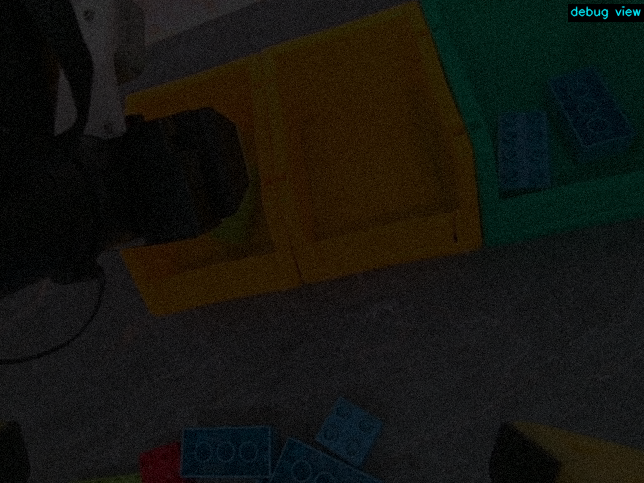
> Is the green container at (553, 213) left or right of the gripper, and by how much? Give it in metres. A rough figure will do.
Right: 0.18m.
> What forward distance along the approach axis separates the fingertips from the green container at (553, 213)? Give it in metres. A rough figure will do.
0.21m.
